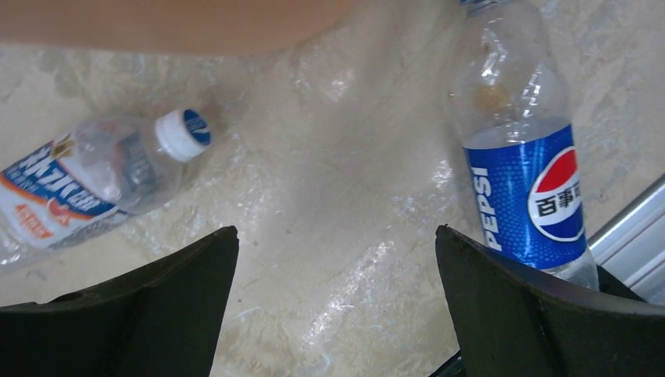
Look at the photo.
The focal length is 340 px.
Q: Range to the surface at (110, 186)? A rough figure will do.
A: 20 centimeters
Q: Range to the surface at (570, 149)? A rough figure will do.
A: 18 centimeters
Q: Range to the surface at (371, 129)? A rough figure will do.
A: 24 centimeters
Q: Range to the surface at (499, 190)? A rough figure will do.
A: 19 centimeters
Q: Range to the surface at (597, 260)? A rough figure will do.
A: 25 centimeters
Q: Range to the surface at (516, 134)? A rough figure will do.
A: 17 centimeters
